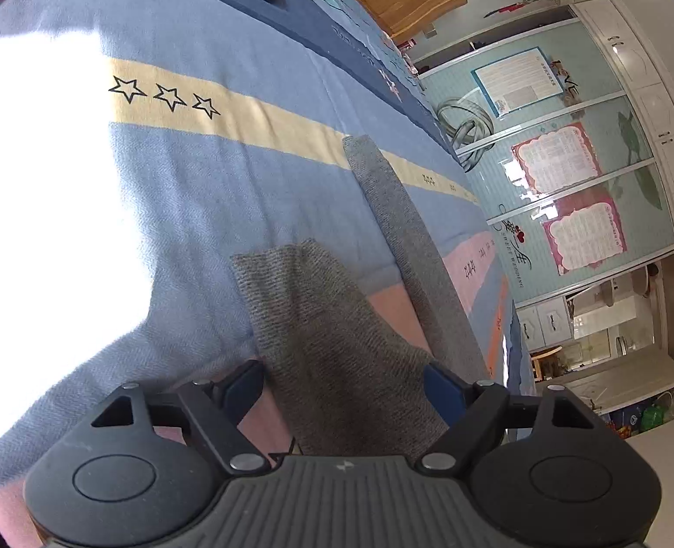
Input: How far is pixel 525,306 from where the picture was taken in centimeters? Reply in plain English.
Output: Pixel 525,306 appears at a camera distance of 228 centimeters.
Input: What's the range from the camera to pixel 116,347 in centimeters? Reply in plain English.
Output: From the viewpoint of this photo, pixel 116,347 is 10 centimeters away.
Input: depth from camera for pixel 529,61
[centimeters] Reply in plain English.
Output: The camera sees pixel 529,61 at a depth of 179 centimeters.
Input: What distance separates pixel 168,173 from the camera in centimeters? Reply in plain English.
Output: The camera is separated from pixel 168,173 by 15 centimeters.
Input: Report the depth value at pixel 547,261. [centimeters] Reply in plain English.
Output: Along the camera's viewing axis, pixel 547,261 is 213 centimeters out.
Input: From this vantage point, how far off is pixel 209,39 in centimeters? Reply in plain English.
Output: Pixel 209,39 sits 21 centimeters from the camera.
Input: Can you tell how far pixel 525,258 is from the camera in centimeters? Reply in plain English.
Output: In this image, the depth of pixel 525,258 is roughly 222 centimeters.
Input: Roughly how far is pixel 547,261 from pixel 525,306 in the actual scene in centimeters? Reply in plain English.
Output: The vector from pixel 547,261 to pixel 525,306 has a length of 41 centimeters.
